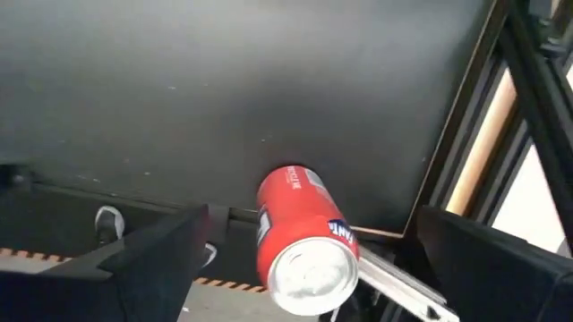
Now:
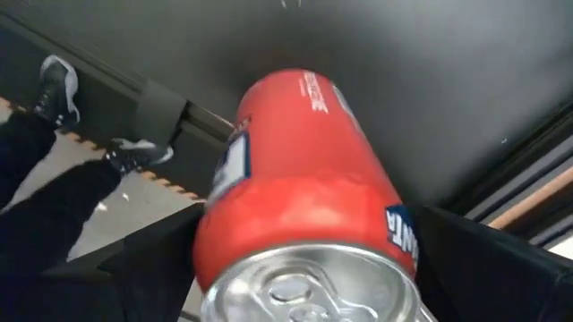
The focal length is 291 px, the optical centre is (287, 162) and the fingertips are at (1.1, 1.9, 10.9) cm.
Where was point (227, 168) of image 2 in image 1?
[262, 227]
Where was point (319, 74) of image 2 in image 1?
[297, 166]
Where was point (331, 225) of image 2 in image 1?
[308, 234]
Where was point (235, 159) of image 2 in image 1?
[264, 222]
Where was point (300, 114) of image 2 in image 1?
[287, 192]
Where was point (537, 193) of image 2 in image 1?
[463, 174]
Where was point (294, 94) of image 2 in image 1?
[284, 184]
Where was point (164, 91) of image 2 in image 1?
[216, 207]
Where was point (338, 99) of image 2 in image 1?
[308, 178]
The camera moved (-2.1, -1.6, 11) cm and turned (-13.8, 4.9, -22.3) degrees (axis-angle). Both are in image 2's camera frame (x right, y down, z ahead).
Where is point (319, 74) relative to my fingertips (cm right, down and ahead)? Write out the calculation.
Same point in image 1: (297, 166)
Lens distortion: small
Corrected for the turn = (297, 166) rotated by (13.8, -4.9, 22.3) degrees = (284, 95)
Shift in x = 284 - 319 = -35 px
Pixels from centre = 284 - 287 = -3 px
Depth = (focal length * move right - pixels from centre * move ahead) / shift = (291 * (-2.1) - (-3) * 11) / (-35) = (-611.1 - (-33)) / (-35) = -578.1 / (-35) = 16.5 cm
Right of the camera = (x - centre x) * depth / focal length = (319 - 287) * 16.5 / 291 = 1.8 cm
Down from the camera = (y - centre y) * depth / focal length = (74 - 162) * 16.5 / 291 = -5.0 cm
Offset = (right, down, depth) - fingertips = (1.8, -5.0, 16.5) - (1.1, 1.9, 10.9) = (0.7, -6.9, 5.6) cm
Between the fingers? no
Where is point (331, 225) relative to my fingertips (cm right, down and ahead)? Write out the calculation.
Same point in image 1: (308, 234)
Lens distortion: small
Corrected for the turn = (308, 234) rotated by (13.8, -4.9, 22.3) degrees = (269, 162)
Shift in y = 162 - 225 = -63 px
Pixels from centre = 162 - 162 = 0 px
Depth = (focal length * move down - pixels from centre * move ahead) / shift = (291 * (-1.6) - 0 * 11) / (-63) = (-465.6 - 0) / (-63) = -465.6 / (-63) = 7.4 cm
Right of the camera = (x - centre x) * depth / focal length = (331 - 287) * 7.4 / 291 = 1.1 cm
Down from the camera = (y - centre y) * depth / focal length = (225 - 162) * 7.4 / 291 = 1.6 cm
Offset = (right, down, depth) - fingertips = (1.1, 1.6, 7.4) - (1.1, 1.9, 10.9) = (0.0, -0.3, -3.5) cm
Between the fingers? maybe
